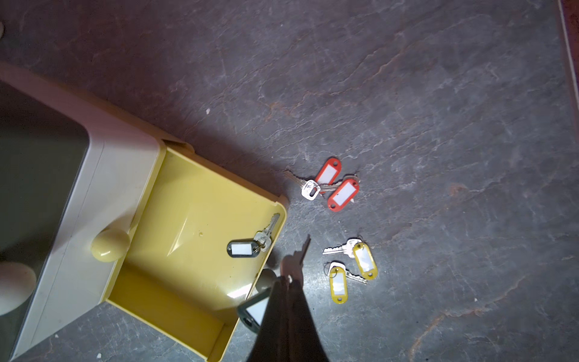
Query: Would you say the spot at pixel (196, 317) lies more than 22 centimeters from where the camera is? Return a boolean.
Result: true
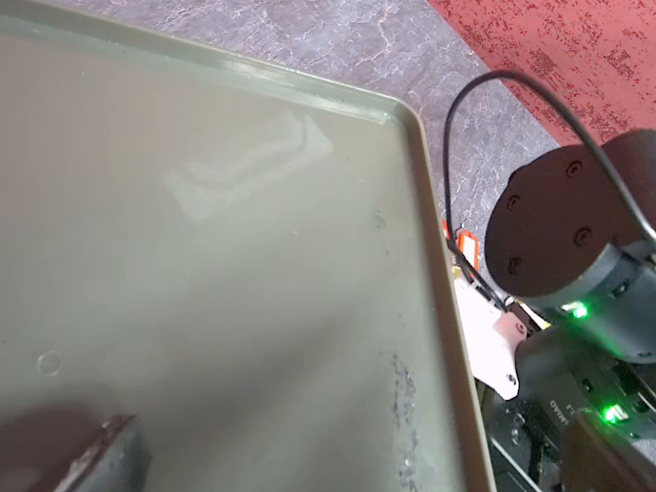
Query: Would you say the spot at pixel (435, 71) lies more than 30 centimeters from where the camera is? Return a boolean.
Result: true
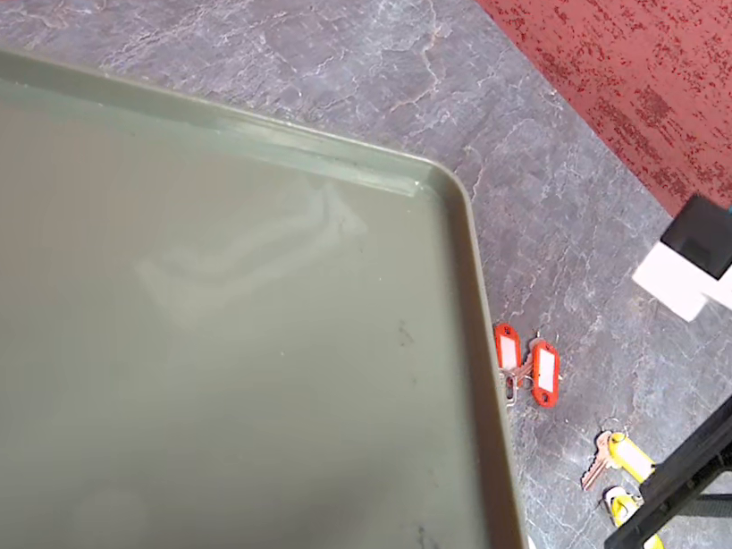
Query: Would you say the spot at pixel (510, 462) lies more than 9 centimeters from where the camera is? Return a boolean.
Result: true
